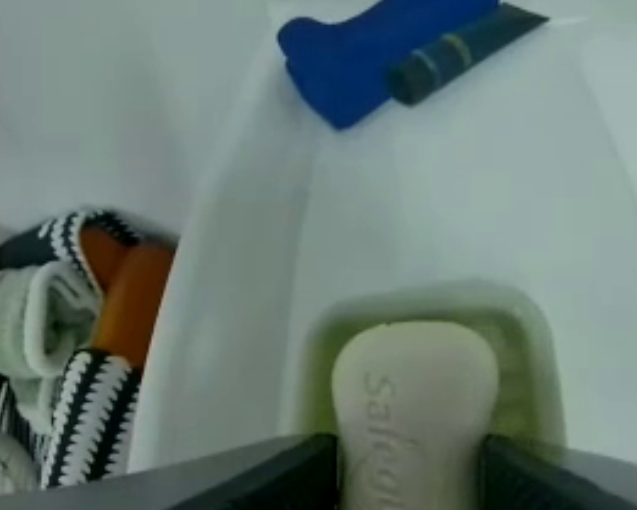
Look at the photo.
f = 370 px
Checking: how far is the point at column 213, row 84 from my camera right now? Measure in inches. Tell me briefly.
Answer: 16.4 inches or so.
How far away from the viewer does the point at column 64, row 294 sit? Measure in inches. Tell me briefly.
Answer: Looks like 28.6 inches.
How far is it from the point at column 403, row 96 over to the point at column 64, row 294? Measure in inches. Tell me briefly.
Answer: Close to 31.5 inches.
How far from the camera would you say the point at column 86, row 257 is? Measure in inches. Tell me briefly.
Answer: Maybe 27.7 inches.
